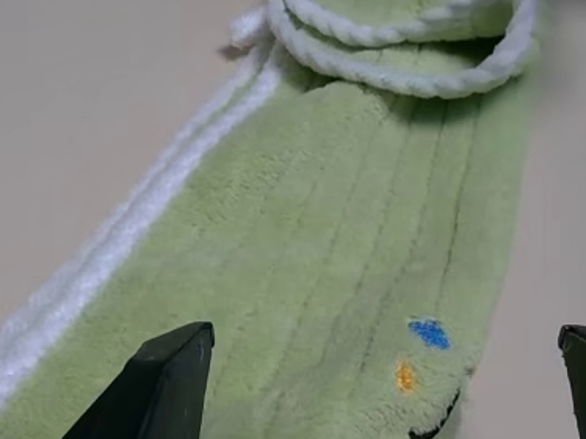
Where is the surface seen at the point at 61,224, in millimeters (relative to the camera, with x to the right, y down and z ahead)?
(-75, 2, 205)

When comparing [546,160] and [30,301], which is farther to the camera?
[546,160]

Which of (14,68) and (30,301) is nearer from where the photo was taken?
(30,301)

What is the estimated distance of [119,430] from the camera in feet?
0.273

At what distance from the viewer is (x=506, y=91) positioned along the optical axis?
26.0 cm

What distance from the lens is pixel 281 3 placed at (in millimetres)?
270

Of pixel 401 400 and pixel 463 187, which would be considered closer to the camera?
pixel 401 400

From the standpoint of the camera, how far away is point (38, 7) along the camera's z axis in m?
0.302

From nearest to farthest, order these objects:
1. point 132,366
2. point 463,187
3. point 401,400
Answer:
point 132,366 → point 401,400 → point 463,187

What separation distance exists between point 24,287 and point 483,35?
0.200m

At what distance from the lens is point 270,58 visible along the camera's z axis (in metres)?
0.264

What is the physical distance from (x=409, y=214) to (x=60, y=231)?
0.379ft

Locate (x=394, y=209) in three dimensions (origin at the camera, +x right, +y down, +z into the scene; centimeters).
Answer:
(3.5, -0.3, 21.4)

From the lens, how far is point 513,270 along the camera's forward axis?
208 millimetres

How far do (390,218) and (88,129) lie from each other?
119 mm

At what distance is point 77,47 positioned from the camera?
28.1cm

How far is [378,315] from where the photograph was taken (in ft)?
0.567

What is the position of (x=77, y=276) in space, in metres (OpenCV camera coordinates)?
(-0.062, 0.017, 0.181)

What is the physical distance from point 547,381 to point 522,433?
0.021 meters

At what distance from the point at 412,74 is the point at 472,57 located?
3.6 cm

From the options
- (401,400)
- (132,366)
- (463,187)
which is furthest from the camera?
(463,187)

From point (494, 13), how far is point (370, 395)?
175 millimetres

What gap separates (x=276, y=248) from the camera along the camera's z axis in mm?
193
